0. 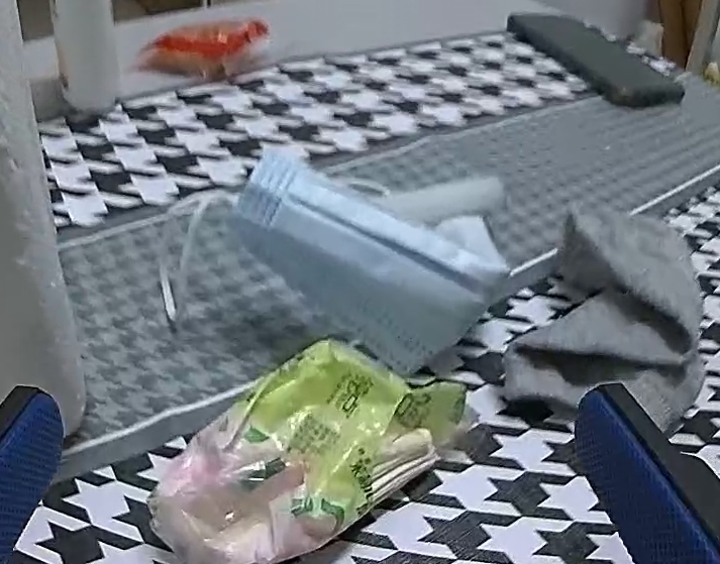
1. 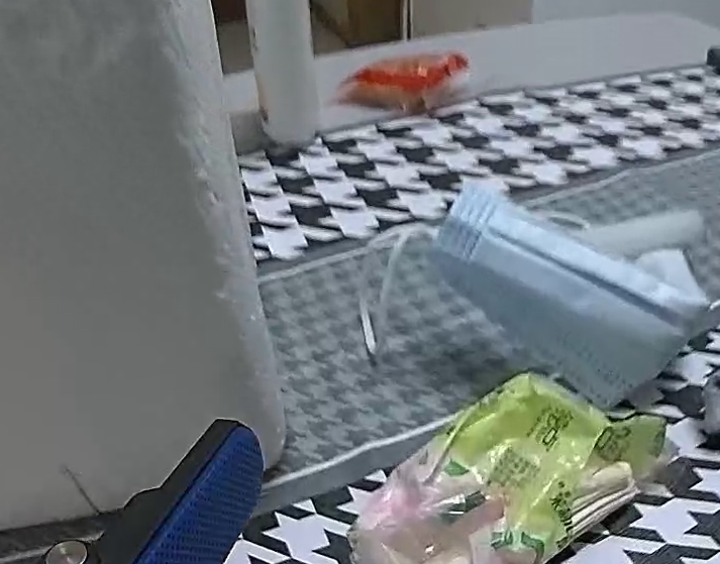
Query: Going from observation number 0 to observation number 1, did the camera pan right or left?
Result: left
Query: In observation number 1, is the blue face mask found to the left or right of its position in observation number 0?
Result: right
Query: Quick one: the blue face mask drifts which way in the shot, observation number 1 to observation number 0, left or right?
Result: left
